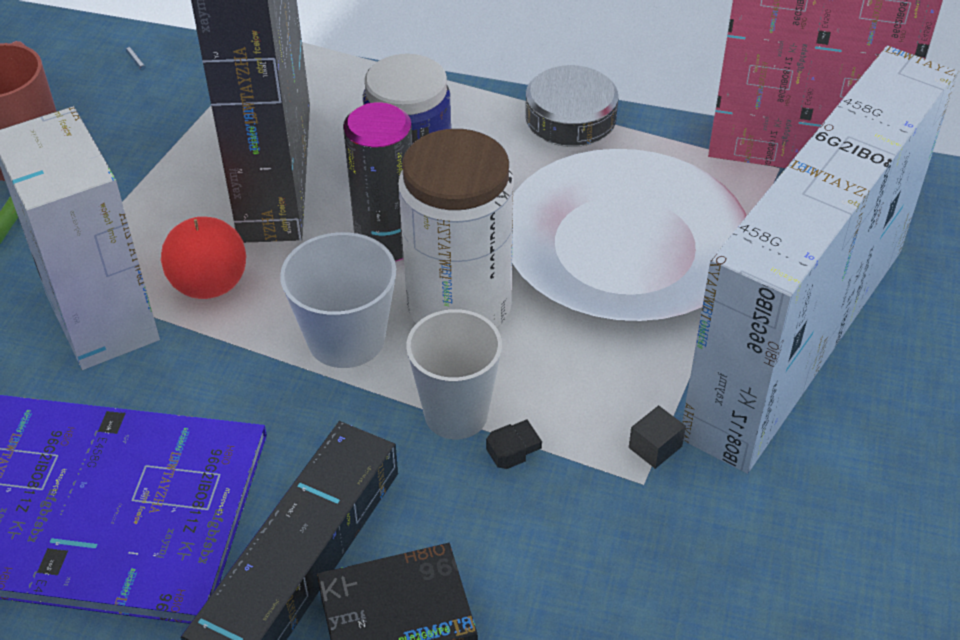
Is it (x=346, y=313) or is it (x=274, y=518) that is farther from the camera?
(x=346, y=313)

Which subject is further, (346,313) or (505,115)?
(505,115)

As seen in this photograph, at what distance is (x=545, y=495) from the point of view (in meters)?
0.949

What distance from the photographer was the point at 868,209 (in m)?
0.914

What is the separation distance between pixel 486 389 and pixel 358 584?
17.0 centimetres

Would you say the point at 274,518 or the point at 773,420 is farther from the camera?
the point at 773,420

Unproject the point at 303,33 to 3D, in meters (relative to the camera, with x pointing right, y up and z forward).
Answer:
(-0.326, 0.530, 2.439)

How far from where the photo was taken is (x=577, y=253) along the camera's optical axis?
1.111m

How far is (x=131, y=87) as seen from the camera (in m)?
1.275

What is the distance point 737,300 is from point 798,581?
0.203 meters

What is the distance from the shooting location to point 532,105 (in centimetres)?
120.1

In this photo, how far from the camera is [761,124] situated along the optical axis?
1.159 metres

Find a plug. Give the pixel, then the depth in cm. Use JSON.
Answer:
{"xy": [512, 444], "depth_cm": 95.7}

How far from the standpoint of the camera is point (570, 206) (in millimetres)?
1148

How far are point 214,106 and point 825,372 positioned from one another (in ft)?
1.694

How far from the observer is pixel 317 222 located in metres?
1.144

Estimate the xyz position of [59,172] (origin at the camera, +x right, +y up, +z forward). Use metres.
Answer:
(-0.297, 0.104, 0.932)

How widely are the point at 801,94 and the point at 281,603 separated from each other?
2.024 feet
